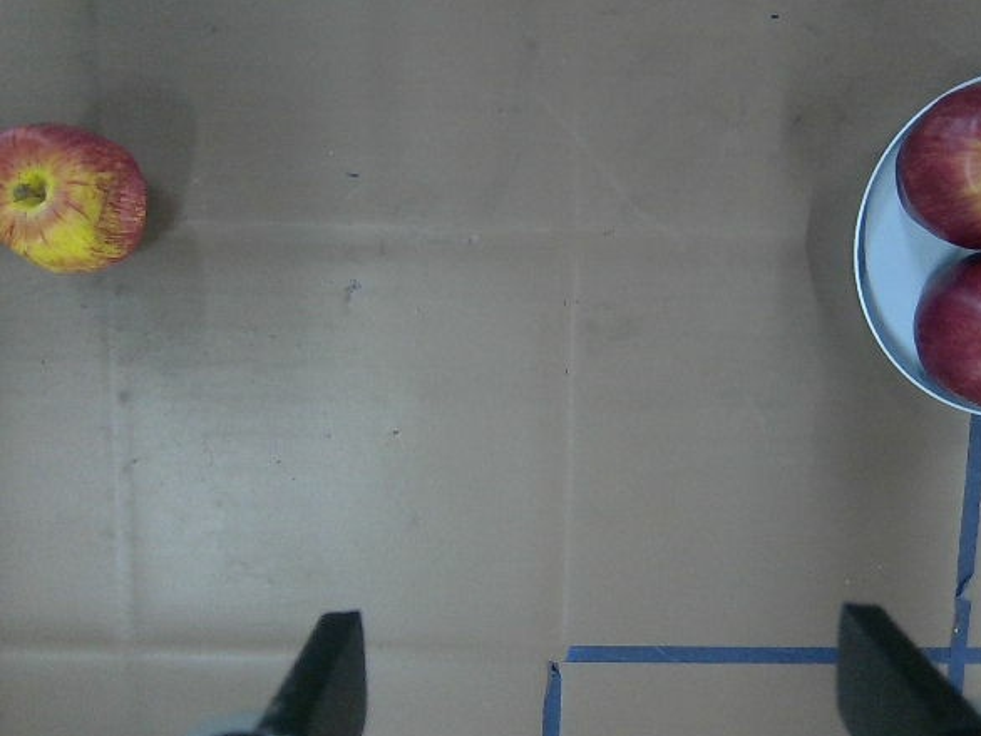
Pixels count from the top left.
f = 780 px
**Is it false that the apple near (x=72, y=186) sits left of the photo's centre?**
no

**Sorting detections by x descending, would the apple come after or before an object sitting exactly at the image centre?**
after

